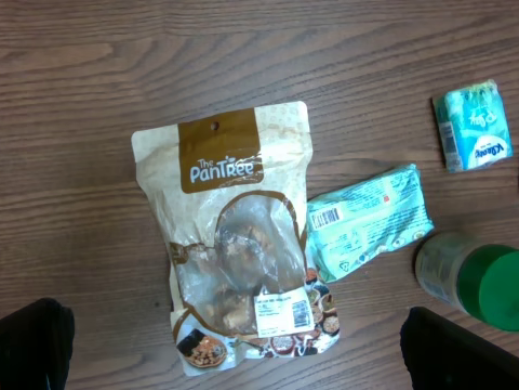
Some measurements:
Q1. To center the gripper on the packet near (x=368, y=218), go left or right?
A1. Right

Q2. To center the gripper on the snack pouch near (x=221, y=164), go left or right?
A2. Left

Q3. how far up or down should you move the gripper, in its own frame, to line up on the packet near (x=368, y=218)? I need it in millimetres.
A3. Down 87mm

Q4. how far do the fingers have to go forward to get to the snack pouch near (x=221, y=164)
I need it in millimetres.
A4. 201mm

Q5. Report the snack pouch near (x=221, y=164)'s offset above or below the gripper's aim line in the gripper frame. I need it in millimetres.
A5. Down 32mm

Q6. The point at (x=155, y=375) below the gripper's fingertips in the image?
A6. Yes

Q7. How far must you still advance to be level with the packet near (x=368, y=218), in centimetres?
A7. 20.9cm

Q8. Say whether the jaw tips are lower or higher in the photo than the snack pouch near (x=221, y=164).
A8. Lower

